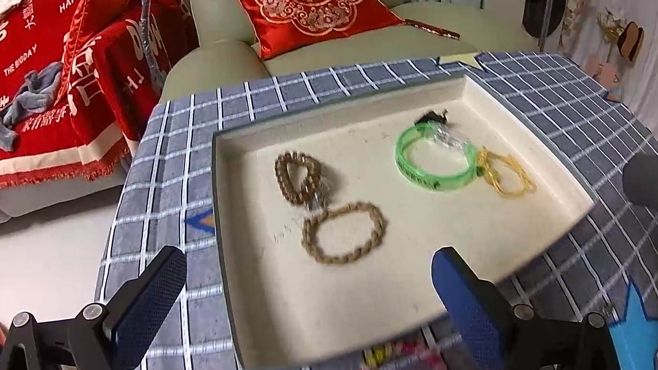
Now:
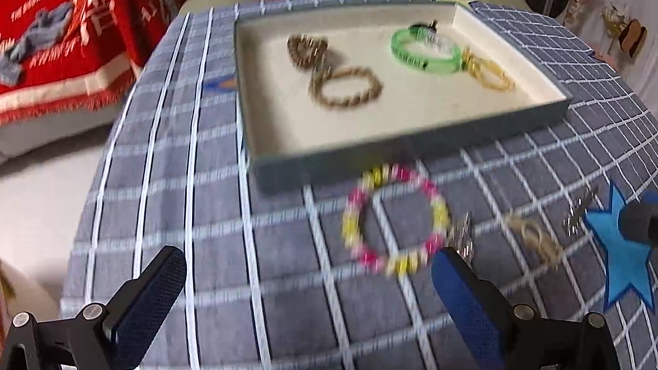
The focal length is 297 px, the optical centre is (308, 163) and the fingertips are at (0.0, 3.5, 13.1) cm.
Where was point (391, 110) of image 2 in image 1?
[396, 257]
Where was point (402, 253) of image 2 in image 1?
out of view
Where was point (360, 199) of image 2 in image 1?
out of view
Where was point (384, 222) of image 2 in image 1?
out of view
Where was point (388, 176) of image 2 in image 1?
[392, 352]
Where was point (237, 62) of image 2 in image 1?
[217, 195]
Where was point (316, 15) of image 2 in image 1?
[308, 115]
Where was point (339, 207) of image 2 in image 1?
out of view
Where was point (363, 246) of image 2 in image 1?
out of view
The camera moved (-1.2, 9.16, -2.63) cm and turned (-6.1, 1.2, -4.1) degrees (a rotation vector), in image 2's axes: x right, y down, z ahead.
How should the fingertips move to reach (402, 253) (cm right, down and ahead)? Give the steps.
In image 1: out of view, so can't triangulate
Depth by eye ≈ 15.5 cm
Right of the camera ≈ 5.2 cm
Down from the camera ≈ 5.0 cm
Offset = (right, down, depth) - fingertips = (5.2, 5.0, 15.5) - (0.0, 3.5, 13.1) = (5.2, 1.5, 2.4) cm
Would closing now pinch that exact spot? no
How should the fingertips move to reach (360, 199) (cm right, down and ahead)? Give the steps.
In image 1: out of view, so can't triangulate
Depth by eye ≈ 17.2 cm
Right of the camera = (x - centre x) × depth / focal length = (360 - 308) × 17.2 / 297 = 3.0 cm
Down from the camera = (y - centre y) × depth / focal length = (199 - 163) × 17.2 / 297 = 2.1 cm
Offset = (right, down, depth) - fingertips = (3.0, 2.1, 17.2) - (0.0, 3.5, 13.1) = (3.0, -1.4, 4.1) cm
Would closing now pinch that exact spot? no
